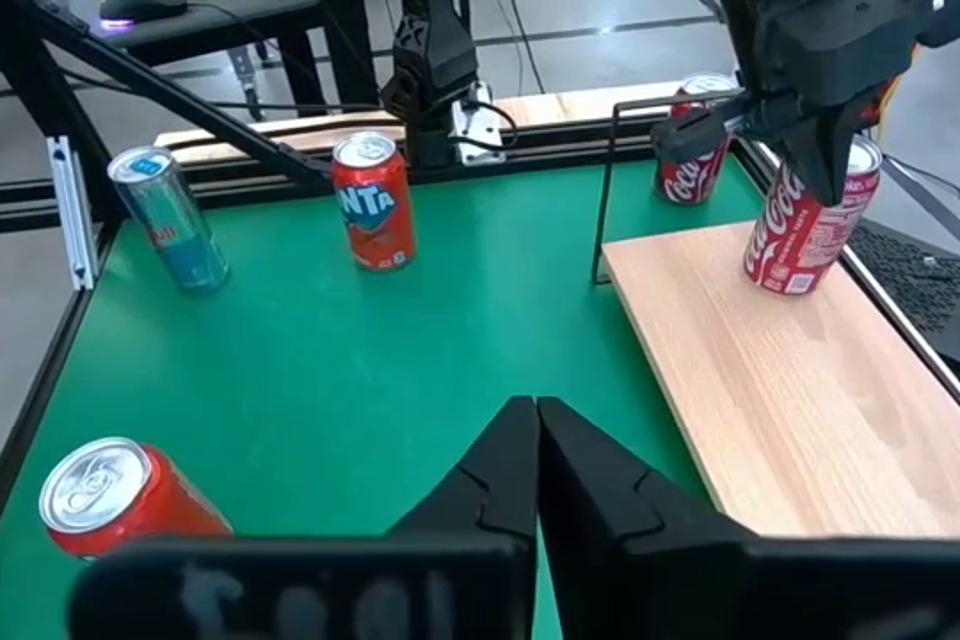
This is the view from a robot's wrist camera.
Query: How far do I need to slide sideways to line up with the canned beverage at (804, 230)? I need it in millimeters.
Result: Approximately 229 mm right.
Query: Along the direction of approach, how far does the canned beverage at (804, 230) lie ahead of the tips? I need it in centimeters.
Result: It's 32.4 cm.
